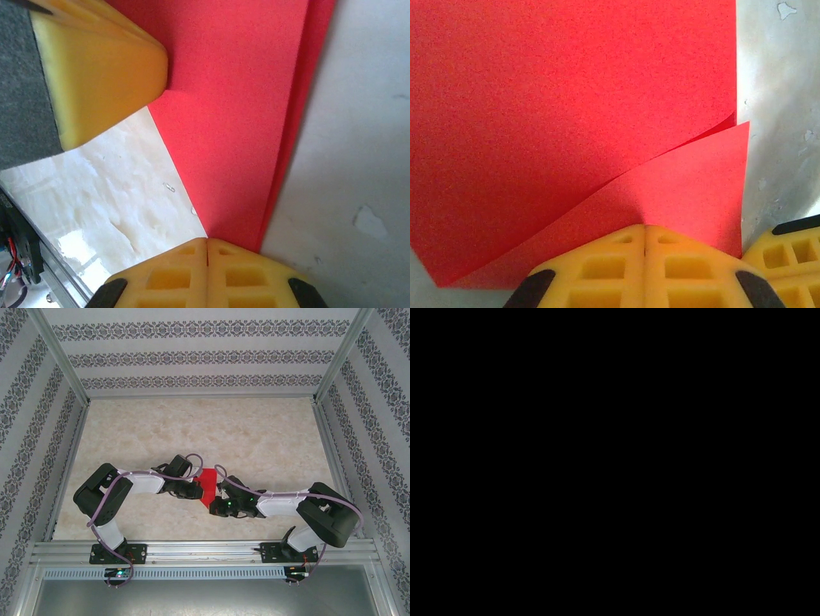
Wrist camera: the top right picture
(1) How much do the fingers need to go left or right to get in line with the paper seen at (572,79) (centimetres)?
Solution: left: 1.7
